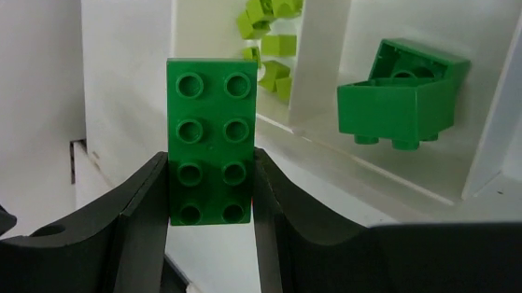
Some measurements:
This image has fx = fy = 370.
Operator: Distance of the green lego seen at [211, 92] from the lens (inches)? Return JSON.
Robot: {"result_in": 5.0}
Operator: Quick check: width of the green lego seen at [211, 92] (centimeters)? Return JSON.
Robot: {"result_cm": 3.0}
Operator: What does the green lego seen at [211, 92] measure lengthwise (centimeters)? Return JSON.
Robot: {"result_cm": 6.0}
